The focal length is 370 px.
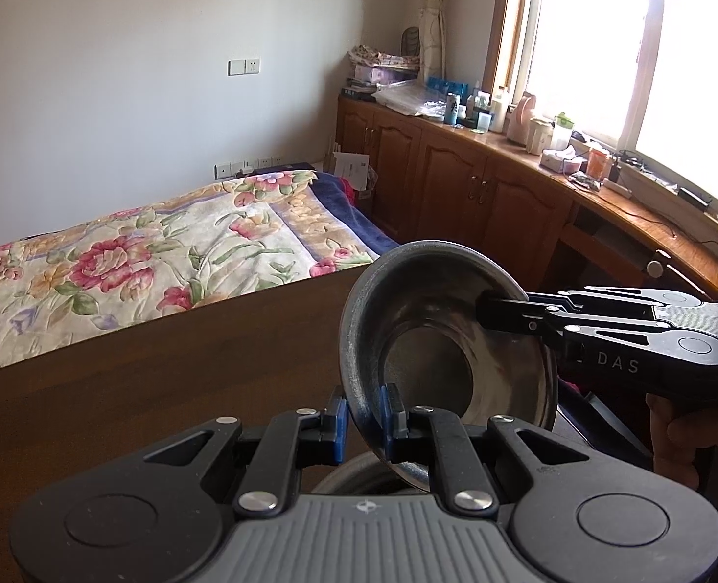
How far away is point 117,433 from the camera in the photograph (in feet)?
0.811

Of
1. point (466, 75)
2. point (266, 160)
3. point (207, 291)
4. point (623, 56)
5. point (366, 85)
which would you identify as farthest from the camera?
point (266, 160)

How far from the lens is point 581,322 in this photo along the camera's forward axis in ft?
0.489

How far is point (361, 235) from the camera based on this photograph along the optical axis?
108.8cm

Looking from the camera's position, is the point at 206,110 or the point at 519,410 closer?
the point at 519,410

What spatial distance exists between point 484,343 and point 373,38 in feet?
7.431

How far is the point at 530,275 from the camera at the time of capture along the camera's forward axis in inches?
48.59

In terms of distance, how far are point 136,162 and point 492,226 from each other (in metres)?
1.746

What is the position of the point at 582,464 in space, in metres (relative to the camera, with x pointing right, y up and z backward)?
(0.049, -0.037, -0.063)

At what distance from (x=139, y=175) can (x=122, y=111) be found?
1.228 ft

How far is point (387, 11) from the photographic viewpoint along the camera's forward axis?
174.8 cm

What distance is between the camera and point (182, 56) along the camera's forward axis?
1392mm

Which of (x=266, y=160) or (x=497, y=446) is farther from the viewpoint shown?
(x=266, y=160)

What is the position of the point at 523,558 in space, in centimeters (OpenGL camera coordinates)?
(2.5, -4.1, -4.1)

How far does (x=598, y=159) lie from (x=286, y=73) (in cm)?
160.5

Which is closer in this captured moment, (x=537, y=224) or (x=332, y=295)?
(x=332, y=295)

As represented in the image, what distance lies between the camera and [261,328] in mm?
368

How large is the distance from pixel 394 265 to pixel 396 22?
7.735 ft

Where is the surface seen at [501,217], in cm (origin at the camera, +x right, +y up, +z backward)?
(53.3, 28.2, -128.5)

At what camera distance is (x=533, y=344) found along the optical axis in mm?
180

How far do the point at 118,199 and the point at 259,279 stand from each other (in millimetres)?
1380

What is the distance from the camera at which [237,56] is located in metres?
1.544

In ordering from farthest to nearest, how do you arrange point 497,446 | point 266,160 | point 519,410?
point 266,160 → point 519,410 → point 497,446
